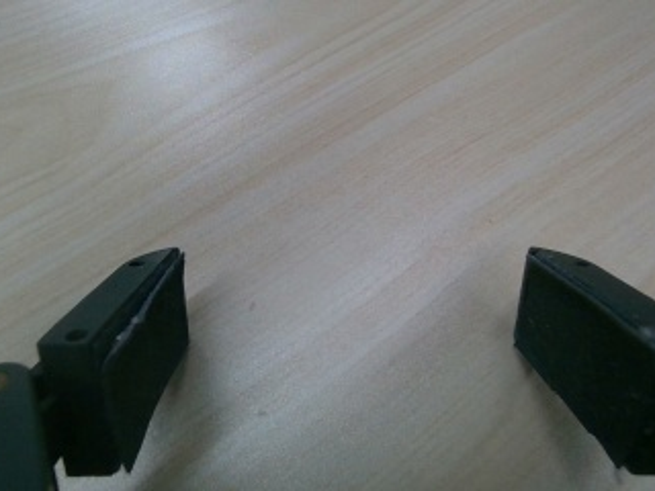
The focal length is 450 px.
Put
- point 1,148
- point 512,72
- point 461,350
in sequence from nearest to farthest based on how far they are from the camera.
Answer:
point 461,350
point 1,148
point 512,72

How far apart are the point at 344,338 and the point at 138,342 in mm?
54

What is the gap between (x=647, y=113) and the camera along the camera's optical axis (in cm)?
15.0

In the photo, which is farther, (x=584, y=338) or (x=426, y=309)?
(x=426, y=309)

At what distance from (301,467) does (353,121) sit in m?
0.101

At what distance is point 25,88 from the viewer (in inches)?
5.66

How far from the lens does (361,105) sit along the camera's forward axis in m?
0.147

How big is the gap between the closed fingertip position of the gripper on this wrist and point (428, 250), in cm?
2.6

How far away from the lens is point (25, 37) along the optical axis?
0.155 meters

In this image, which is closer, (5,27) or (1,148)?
(1,148)

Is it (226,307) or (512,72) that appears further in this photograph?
(512,72)

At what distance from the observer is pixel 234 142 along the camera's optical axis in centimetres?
13.7

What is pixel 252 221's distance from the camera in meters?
0.125

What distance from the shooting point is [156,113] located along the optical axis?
14.1 centimetres

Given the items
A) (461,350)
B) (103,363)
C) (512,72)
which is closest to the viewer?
(103,363)

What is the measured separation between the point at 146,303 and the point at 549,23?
17.6cm

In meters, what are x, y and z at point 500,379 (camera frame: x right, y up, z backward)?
(0.042, -0.032, -0.109)

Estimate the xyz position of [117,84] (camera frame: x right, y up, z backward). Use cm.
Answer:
(-7.1, 5.4, -14.6)

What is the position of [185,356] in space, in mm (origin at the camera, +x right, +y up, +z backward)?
(-35, -27, -108)

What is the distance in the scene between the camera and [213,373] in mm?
106

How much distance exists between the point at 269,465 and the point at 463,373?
51 millimetres

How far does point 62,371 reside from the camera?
60 mm

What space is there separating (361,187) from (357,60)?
0.054m

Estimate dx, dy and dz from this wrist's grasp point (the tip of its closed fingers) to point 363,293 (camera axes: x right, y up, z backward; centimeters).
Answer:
(0.4, -0.5, -0.3)

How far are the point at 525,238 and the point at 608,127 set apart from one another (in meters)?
0.054

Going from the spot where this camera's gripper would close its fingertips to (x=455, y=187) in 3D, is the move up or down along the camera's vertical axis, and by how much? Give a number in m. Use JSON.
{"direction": "up", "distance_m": 0.025}

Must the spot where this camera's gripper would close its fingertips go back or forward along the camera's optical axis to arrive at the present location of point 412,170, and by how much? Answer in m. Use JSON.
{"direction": "forward", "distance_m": 0.022}
